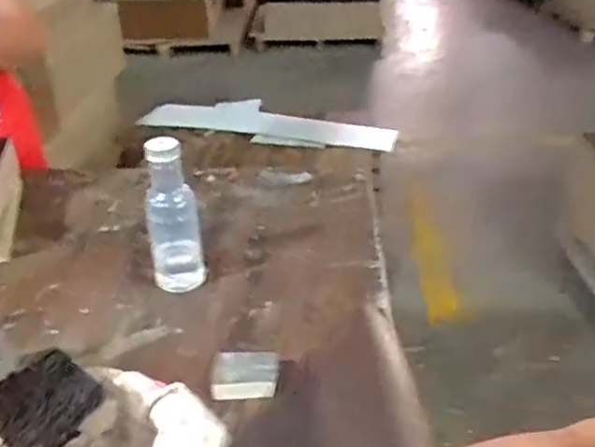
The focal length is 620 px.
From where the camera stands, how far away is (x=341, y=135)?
2.522 meters

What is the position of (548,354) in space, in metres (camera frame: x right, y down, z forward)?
(0.781, 0.409, 1.938)

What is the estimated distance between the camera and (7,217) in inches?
37.64

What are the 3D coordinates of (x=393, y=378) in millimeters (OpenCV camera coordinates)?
(32, 52, 210)

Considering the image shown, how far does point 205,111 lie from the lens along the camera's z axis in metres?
2.791

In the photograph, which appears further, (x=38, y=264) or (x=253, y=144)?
(x=253, y=144)

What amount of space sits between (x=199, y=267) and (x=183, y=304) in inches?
2.19

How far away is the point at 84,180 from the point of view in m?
1.183

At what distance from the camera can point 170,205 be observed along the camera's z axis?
821 mm

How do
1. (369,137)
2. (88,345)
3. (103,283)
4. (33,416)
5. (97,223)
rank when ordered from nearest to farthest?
(33,416)
(88,345)
(103,283)
(97,223)
(369,137)

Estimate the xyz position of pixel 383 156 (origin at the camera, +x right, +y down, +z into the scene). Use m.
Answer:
(0.358, -0.280, 2.609)

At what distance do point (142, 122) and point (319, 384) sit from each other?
2.778 meters

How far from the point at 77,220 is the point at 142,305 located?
306 millimetres

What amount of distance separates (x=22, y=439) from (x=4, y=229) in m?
0.747

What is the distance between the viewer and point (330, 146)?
2.553 metres

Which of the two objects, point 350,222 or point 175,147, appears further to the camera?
point 350,222

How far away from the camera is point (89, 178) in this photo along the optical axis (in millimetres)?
1195

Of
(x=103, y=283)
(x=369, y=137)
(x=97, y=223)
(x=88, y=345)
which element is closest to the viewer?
(x=88, y=345)

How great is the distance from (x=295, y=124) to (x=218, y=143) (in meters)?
0.403

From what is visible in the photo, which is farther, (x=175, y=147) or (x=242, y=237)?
(x=242, y=237)

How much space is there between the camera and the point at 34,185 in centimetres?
115.9

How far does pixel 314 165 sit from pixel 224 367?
2.059 meters

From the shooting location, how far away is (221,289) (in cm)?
89.1
